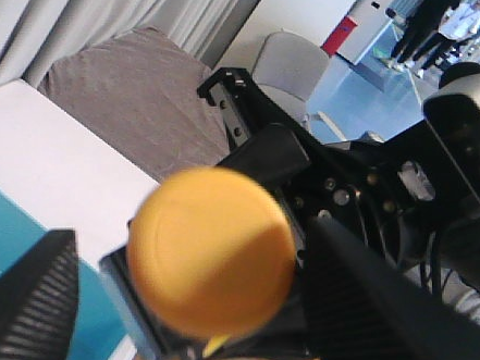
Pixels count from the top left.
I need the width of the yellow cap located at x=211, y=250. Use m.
0.037 m

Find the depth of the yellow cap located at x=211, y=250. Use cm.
10.9 cm

